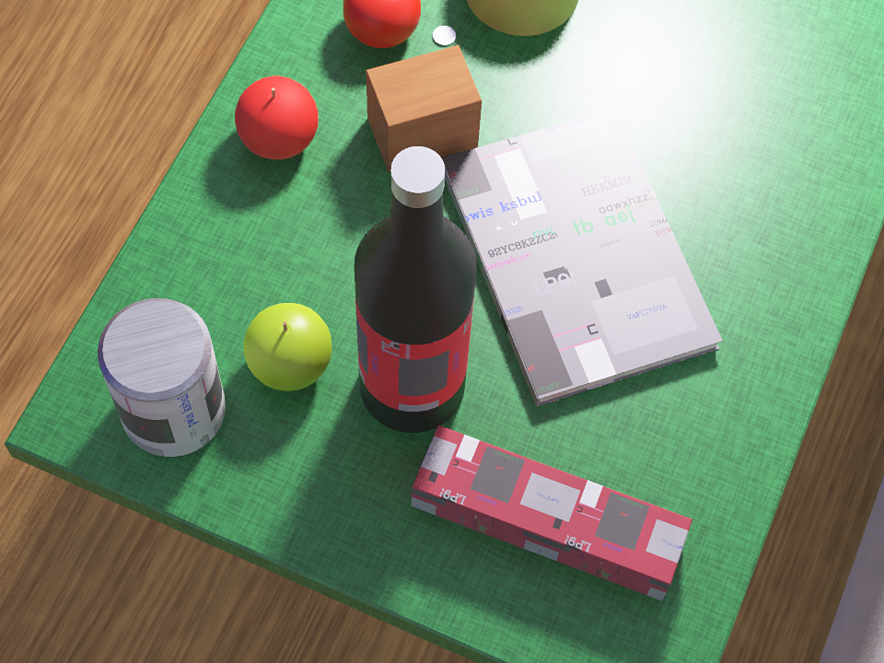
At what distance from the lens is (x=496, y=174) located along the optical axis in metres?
1.249

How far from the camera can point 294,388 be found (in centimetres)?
115.7

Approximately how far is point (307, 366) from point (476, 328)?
0.453 ft

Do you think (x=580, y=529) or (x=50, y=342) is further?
(x=50, y=342)

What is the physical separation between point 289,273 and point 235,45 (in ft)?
2.896

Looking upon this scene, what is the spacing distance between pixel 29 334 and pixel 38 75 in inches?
13.80

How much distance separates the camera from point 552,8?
129.7cm

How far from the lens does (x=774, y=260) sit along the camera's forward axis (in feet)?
4.069

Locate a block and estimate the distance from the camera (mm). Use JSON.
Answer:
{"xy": [424, 104], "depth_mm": 1212}

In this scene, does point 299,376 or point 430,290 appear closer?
point 430,290

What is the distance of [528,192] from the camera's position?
1.243m

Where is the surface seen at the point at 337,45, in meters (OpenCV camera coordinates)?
(-0.083, -0.227, 1.312)

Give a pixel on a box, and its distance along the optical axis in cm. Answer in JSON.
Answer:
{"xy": [551, 512], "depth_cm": 110.9}

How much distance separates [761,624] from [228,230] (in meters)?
0.808

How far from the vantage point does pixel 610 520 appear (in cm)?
110.8

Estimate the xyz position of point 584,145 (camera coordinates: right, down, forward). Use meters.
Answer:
(0.109, -0.143, 1.262)

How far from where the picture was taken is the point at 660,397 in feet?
3.904

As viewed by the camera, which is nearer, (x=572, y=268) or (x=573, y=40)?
(x=572, y=268)

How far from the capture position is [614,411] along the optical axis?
1184 millimetres
